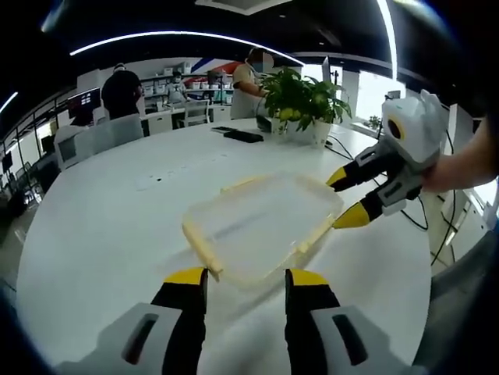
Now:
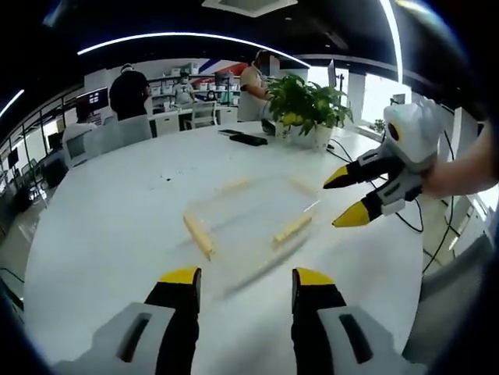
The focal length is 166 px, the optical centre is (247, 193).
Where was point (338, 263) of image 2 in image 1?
[349, 266]
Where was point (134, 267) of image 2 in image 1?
[126, 279]
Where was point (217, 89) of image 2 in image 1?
[210, 88]
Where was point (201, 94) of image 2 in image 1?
[194, 93]
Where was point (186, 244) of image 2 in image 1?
[185, 254]
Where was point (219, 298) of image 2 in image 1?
[223, 313]
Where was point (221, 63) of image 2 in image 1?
[213, 62]
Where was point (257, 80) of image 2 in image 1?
[251, 77]
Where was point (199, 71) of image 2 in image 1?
[191, 70]
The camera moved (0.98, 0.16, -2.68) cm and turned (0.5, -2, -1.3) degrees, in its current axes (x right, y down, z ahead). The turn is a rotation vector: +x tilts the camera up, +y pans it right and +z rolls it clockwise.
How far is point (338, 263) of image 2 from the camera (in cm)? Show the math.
Match in image 1: (349, 266)
Lens distortion: too large to triangulate
Depth ~ 20.1 cm
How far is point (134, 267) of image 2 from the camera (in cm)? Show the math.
Match in image 1: (126, 279)
Lens distortion: too large to triangulate
Depth ~ 17.8 cm
